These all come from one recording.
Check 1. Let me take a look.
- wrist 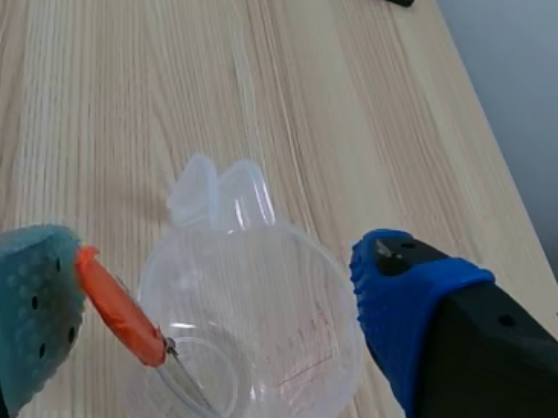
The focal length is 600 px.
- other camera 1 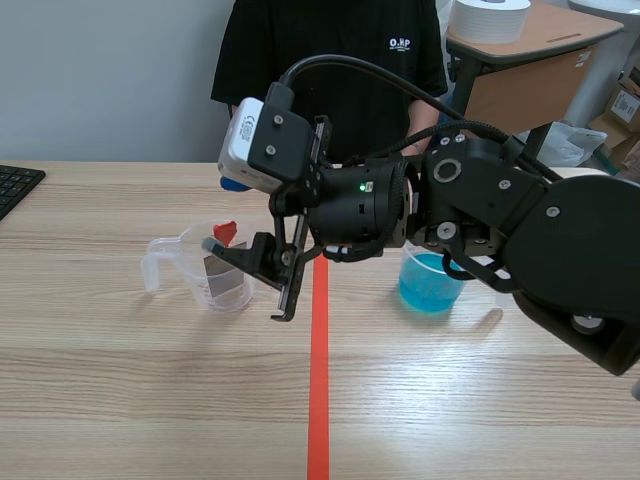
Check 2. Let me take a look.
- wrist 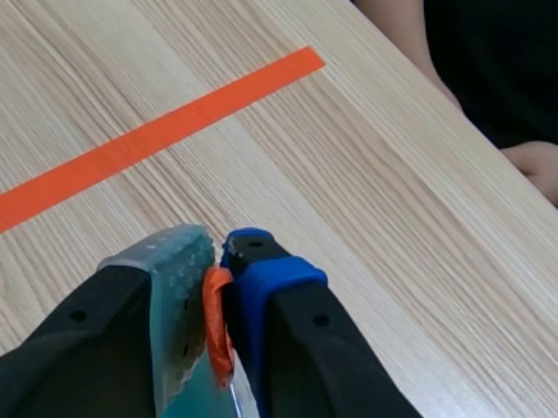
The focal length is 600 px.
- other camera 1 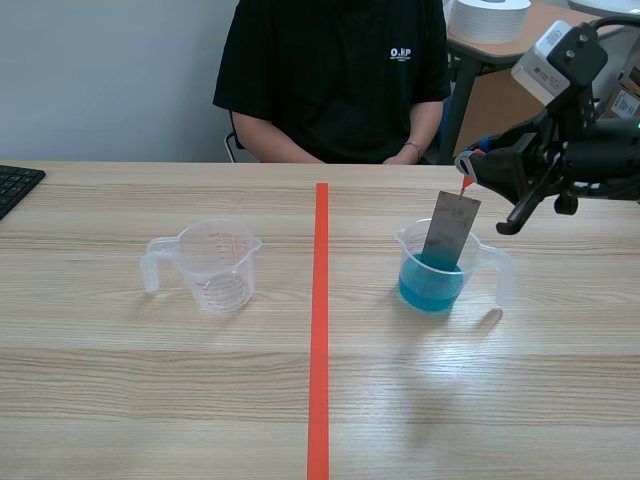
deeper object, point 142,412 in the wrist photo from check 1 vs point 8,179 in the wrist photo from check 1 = point 8,179 in the wrist photo from check 1
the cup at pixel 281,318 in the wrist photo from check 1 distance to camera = 28.0 cm
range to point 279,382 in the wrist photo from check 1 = 29.8 cm
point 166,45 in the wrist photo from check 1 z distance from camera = 41.2 cm
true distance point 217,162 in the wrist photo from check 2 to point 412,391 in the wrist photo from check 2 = 17.2 cm
